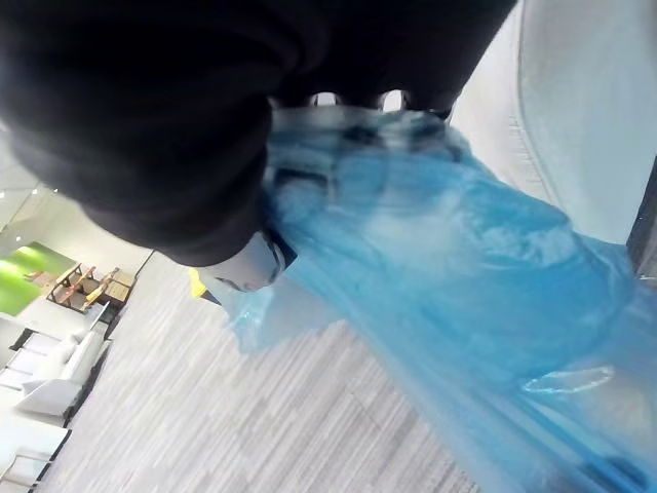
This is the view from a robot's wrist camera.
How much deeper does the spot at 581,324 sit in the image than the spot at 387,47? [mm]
39 millimetres
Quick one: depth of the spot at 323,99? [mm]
98 millimetres
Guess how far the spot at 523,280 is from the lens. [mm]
94 millimetres
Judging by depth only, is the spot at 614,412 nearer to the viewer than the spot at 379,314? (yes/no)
no
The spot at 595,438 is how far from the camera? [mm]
119 millimetres
